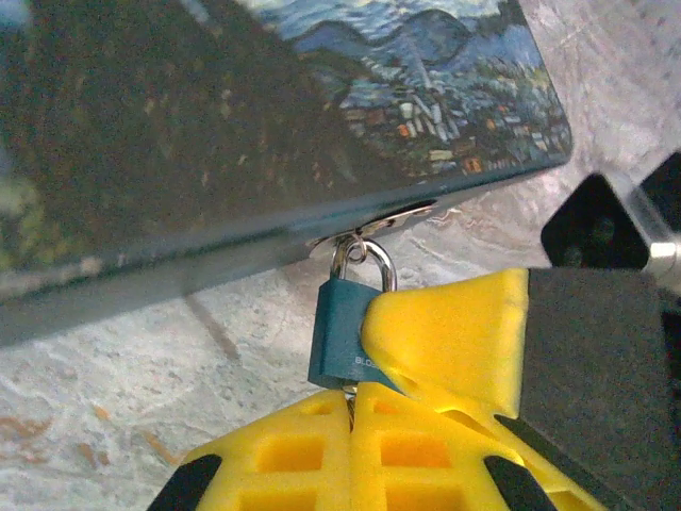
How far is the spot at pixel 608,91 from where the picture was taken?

Approximately 430 mm

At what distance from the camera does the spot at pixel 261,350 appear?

Approximately 133 mm

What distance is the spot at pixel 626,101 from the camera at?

Approximately 460 mm

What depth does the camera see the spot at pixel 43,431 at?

Approximately 96 mm

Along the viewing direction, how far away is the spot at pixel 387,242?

Approximately 180 mm

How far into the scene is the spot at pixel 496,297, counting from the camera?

Approximately 84 mm

